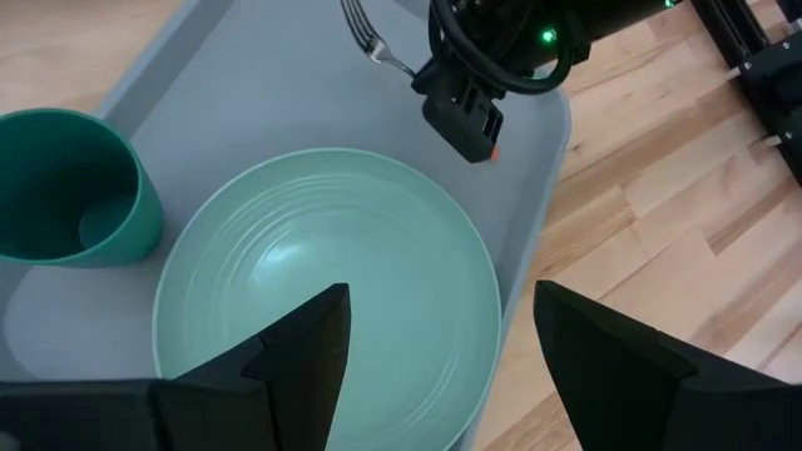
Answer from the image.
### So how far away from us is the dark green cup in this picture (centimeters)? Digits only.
27.3

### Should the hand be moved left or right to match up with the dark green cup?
left

